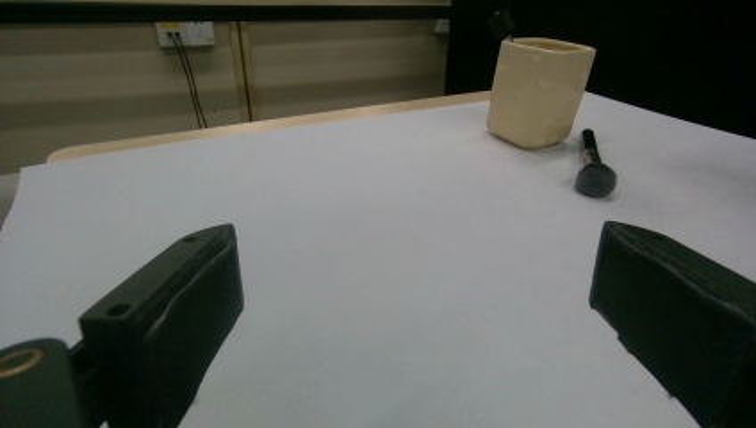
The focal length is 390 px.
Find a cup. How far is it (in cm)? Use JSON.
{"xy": [544, 65], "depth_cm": 39.0}
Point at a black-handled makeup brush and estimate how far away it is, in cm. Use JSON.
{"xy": [596, 177], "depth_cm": 34.8}
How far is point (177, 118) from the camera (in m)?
1.382
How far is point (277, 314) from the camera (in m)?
0.219
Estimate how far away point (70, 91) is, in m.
1.175
